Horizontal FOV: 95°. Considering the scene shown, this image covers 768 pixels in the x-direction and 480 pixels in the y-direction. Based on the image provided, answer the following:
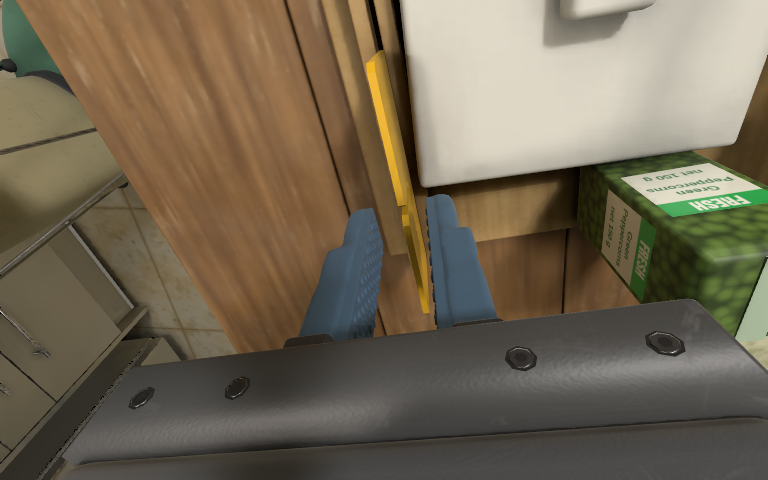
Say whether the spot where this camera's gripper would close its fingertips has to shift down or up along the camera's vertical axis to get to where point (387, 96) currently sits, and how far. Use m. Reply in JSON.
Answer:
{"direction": "up", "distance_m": 0.055}

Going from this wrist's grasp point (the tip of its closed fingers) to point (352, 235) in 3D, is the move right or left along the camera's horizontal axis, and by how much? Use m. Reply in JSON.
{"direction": "left", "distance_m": 0.020}

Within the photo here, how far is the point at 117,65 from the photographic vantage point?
203 millimetres

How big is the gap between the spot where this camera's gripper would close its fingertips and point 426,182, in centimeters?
4.1

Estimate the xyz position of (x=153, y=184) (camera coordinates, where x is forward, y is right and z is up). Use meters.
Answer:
(0.242, -0.159, 0.038)

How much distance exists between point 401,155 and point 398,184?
0.03 metres

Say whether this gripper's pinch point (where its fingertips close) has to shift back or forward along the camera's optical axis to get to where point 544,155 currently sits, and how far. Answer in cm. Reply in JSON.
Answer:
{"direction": "forward", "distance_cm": 2.4}

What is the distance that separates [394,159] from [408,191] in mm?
41

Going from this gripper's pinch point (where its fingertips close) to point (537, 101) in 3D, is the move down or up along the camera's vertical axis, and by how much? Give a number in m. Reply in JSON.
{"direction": "up", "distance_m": 0.057}

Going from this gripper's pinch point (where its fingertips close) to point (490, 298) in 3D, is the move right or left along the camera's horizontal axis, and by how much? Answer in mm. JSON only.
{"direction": "right", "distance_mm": 18}

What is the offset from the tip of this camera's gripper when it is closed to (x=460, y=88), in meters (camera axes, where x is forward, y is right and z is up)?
(0.008, 0.026, 0.061)

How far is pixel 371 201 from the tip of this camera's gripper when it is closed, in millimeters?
90

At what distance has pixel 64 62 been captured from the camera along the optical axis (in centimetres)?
20.4

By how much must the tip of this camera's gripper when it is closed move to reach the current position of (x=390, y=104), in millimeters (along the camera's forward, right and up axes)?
(9, -6, 54)

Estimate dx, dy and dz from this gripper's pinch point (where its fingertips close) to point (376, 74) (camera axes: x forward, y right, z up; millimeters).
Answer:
(-25, -11, 52)

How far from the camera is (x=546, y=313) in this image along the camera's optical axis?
0.28m

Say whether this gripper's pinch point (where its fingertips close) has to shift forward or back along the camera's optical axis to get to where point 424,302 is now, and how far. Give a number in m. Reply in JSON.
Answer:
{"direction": "forward", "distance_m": 0.028}

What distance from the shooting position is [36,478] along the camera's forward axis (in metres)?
1.05

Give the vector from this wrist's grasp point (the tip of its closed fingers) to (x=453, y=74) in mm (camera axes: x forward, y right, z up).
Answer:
(5, 23, 66)

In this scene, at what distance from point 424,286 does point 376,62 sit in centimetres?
10.6
